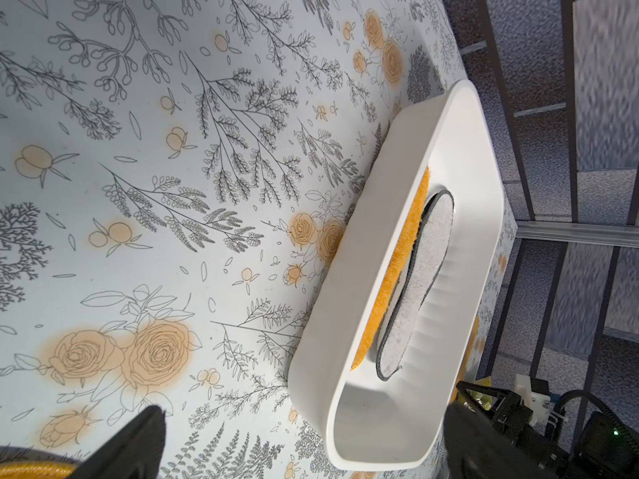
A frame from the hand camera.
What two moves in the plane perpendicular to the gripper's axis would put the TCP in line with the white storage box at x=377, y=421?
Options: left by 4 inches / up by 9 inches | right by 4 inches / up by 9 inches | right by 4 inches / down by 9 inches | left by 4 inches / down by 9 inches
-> right by 4 inches / down by 9 inches
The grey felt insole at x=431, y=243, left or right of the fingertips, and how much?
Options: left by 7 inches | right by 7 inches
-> right by 7 inches
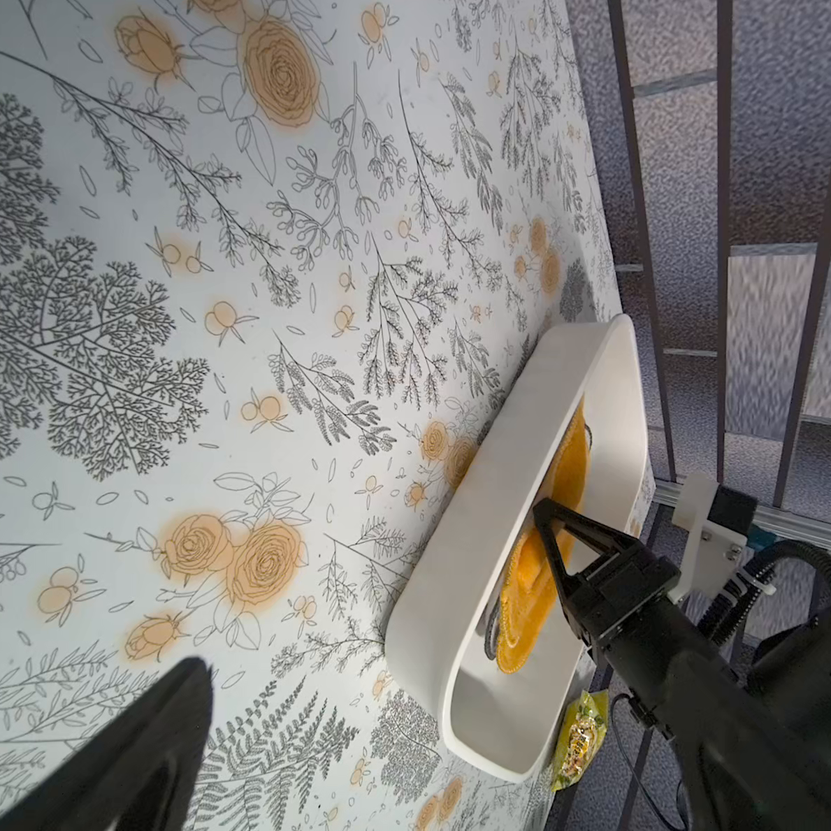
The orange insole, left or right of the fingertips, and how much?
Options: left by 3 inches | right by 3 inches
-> right by 3 inches
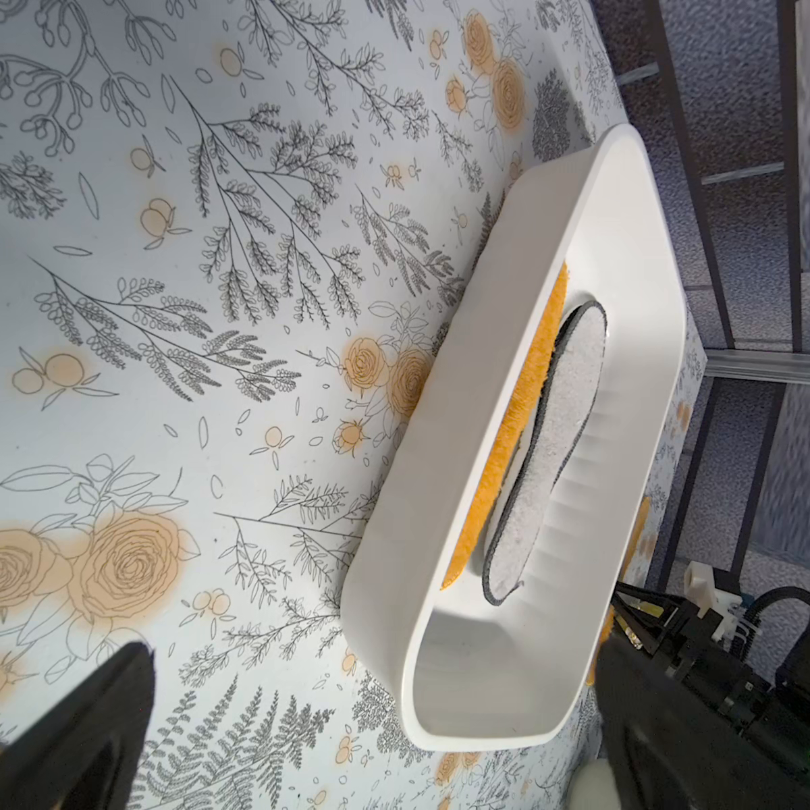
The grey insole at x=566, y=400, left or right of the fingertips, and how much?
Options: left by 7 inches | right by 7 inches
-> right by 7 inches
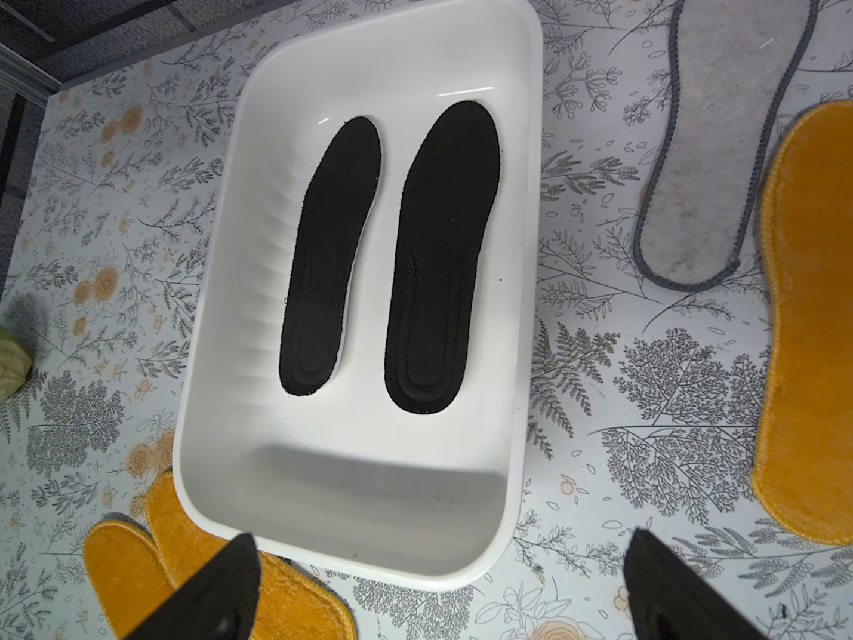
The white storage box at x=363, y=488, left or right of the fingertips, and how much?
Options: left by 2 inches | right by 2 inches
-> left by 2 inches
